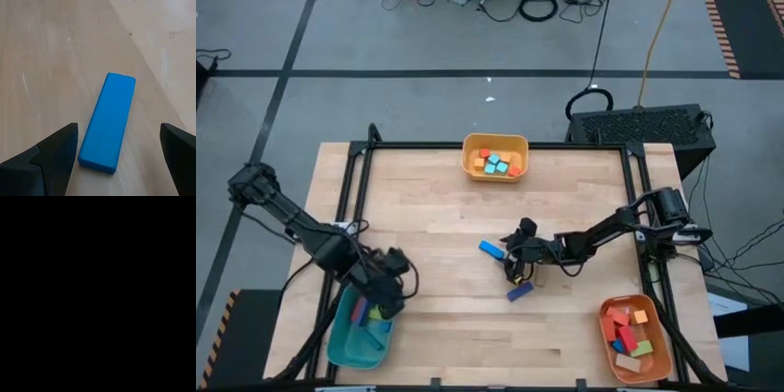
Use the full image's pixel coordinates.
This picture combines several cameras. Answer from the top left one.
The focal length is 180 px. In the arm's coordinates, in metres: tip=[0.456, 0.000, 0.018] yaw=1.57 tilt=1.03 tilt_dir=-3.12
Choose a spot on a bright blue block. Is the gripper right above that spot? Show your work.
Bright blue block: at (108, 121)
Where the gripper would land: (118, 136)
Error right in the picture ≈ -0.007 m
Error up in the picture ≈ 0.012 m
Picture right, in the arm's axes = (cos(yaw), sin(yaw)) = (cos(1.57), sin(1.57)) = (0.001, 1.000)
Picture up, in the arm's axes = (-sin(yaw), cos(yaw)) = (-1.000, 0.001)
Move = error right × picture right + error up × picture up = -0.007 × (0.001, 1.000) + 0.012 × (-1.000, 0.001) = (-0.012, -0.007) m
New position = tip + move = (0.456, 0.000) + (-0.012, -0.007) = (0.444, -0.007) m
Distance to move = √((-0.012)² + (-0.007)²) = 0.014 m
Lined up (within 0.02 m)? 0.014 < 0.02, so yes
